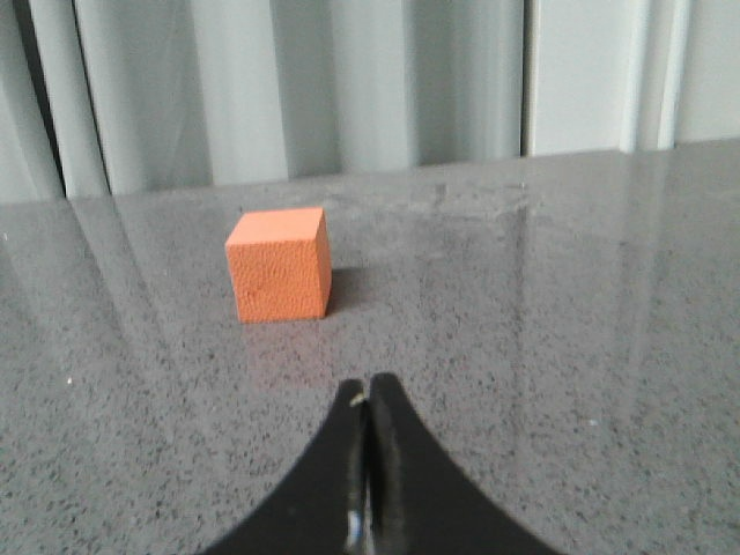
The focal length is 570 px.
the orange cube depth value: 15 inches
